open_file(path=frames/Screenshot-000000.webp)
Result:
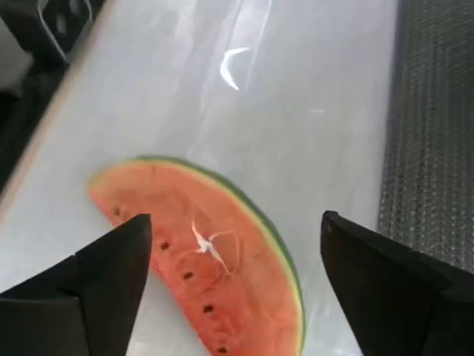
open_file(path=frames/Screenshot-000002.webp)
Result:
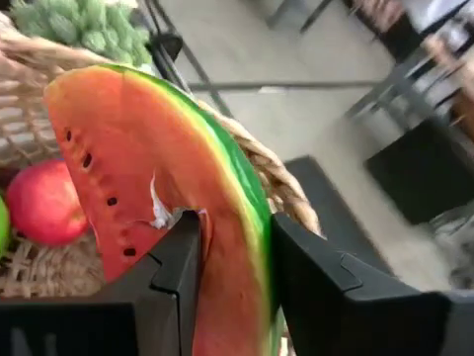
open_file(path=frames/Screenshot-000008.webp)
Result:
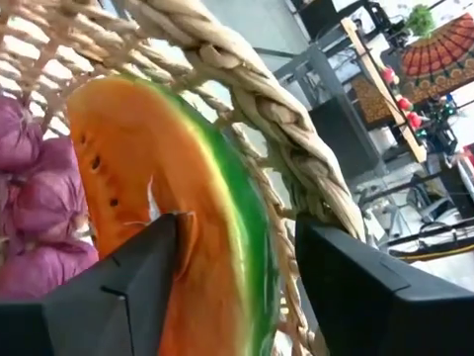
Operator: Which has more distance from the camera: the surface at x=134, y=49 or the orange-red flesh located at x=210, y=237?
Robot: The surface at x=134, y=49
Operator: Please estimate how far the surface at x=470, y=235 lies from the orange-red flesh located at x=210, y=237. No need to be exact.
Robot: 302 cm
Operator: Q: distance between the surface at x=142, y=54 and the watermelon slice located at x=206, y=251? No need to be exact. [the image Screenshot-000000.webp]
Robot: 15 cm
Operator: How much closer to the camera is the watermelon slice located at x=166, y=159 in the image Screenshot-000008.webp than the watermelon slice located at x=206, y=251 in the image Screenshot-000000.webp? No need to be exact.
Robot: 6 cm
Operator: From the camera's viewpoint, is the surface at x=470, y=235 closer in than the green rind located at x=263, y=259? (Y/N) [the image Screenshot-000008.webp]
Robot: N
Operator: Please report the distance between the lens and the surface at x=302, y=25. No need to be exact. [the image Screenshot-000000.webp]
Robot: 26 cm
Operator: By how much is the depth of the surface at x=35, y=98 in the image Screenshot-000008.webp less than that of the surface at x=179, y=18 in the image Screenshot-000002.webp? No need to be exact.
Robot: 237 cm
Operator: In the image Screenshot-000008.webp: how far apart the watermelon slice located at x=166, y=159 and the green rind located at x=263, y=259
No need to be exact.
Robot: 4 cm
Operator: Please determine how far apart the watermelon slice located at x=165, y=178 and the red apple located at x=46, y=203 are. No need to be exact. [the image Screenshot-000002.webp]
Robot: 20 cm
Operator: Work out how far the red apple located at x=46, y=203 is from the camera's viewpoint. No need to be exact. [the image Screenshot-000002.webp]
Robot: 25 cm
